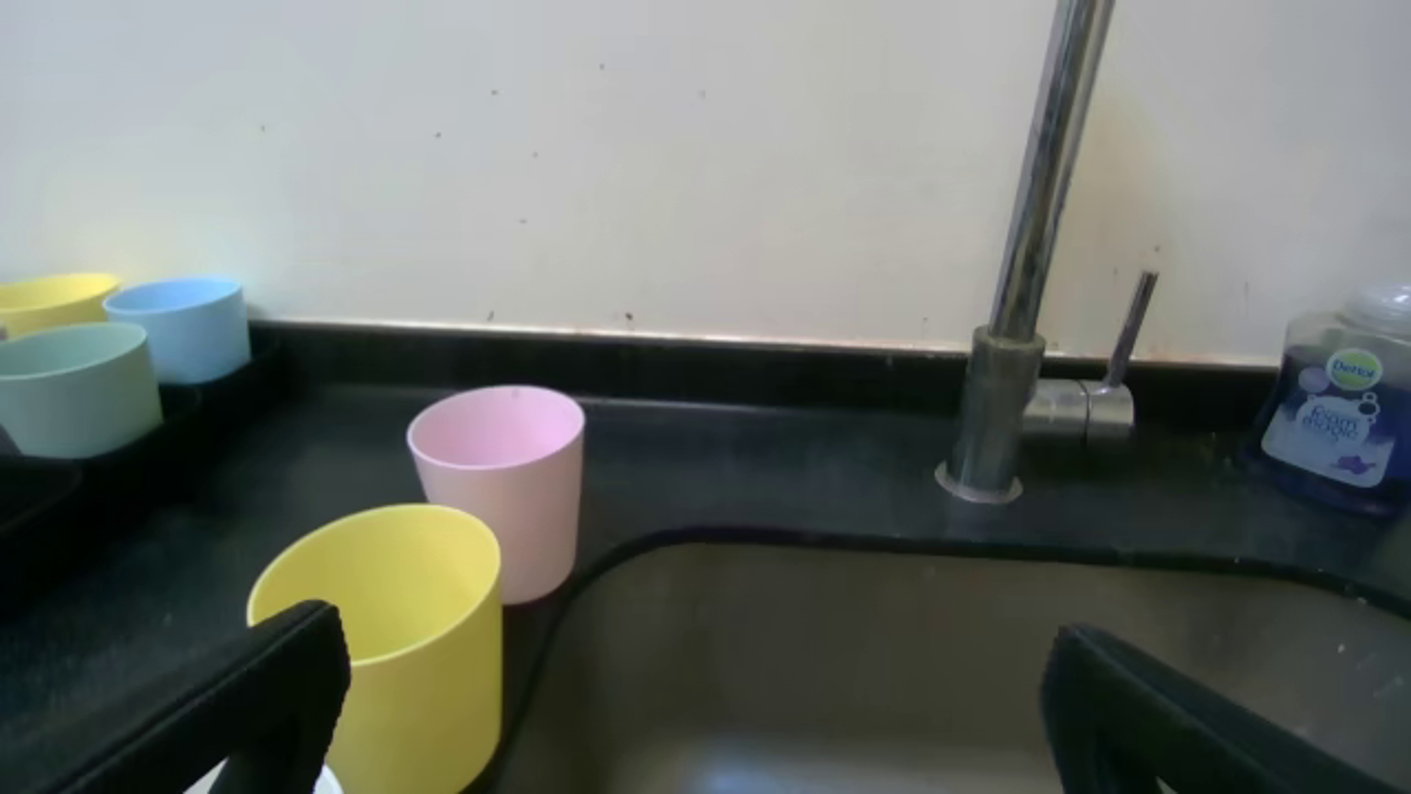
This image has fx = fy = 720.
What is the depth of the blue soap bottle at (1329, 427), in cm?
41.1
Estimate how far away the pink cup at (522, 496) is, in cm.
30.4
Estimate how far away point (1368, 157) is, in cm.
41.7
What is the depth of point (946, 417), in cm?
47.9
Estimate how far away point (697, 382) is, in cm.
49.6
